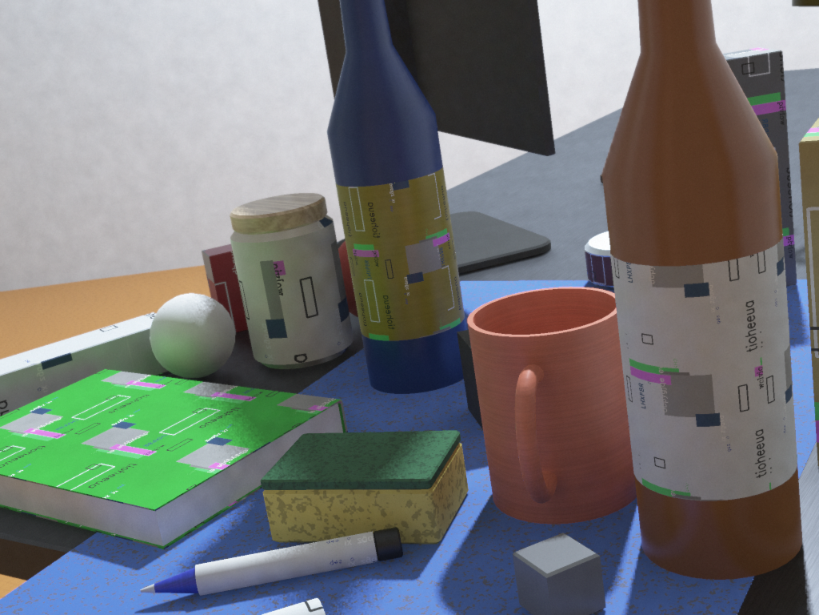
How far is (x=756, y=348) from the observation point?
0.514m

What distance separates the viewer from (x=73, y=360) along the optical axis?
0.924 meters

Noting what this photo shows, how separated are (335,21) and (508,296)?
79.5 centimetres

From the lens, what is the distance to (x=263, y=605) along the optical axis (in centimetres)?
58.4

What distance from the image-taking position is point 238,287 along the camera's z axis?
1041mm

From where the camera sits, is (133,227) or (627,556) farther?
(133,227)

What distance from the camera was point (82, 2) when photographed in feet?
13.438

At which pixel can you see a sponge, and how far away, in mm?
[366,485], 617 mm

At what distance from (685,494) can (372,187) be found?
1.120 ft

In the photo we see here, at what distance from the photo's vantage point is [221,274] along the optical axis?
103.3cm

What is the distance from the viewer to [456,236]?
123.1cm

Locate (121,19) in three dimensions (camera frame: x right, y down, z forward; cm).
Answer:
(-99.6, -99.3, 410.3)

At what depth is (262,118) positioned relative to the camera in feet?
13.663

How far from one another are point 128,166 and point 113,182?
8.4 centimetres

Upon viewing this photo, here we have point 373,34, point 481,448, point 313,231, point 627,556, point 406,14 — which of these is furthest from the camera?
point 406,14

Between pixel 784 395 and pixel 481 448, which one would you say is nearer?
pixel 784 395

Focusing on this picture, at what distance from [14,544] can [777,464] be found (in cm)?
44.2

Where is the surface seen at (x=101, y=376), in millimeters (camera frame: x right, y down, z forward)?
(-233, 53, 902)

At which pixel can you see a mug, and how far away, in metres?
(563,399), 0.598 metres
